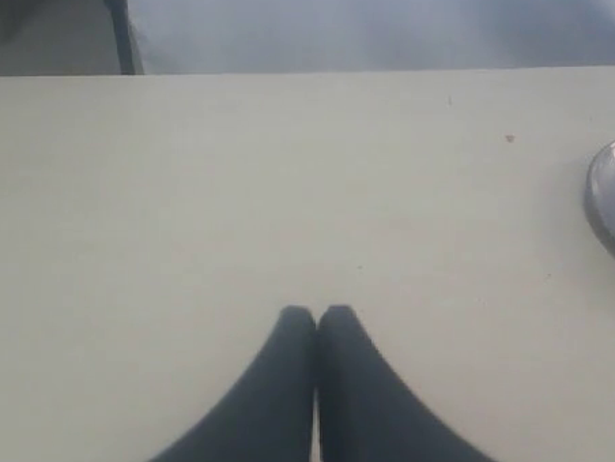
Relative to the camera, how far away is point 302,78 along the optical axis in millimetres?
685

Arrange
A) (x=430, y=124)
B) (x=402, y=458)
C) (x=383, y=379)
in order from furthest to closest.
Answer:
(x=430, y=124)
(x=383, y=379)
(x=402, y=458)

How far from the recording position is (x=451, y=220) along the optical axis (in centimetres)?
47.4

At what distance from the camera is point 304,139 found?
0.572 meters

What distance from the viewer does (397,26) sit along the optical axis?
1027mm

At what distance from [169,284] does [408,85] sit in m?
0.364

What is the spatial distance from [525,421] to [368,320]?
0.100 metres

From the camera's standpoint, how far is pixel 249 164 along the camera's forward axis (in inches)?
21.13

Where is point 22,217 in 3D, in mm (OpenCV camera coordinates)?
(-198, -10, 474)

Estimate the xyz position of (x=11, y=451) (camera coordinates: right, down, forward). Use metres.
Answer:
(-0.135, 0.100, 0.320)

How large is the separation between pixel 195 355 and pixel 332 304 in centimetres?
8.5

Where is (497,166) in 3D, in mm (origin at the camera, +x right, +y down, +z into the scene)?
(153, -52, 535)

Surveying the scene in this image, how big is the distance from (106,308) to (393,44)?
2.534 feet

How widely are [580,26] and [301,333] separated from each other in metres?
1.145

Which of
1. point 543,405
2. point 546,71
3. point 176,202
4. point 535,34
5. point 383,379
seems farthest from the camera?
point 535,34

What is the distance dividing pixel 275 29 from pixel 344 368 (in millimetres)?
956

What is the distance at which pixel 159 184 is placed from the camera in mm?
511

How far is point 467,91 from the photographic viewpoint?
0.660 meters

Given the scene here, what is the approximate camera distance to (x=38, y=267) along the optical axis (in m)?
0.428

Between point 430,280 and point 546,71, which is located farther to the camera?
point 546,71

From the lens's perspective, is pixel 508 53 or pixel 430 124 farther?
pixel 508 53

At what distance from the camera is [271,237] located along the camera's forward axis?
0.455 m
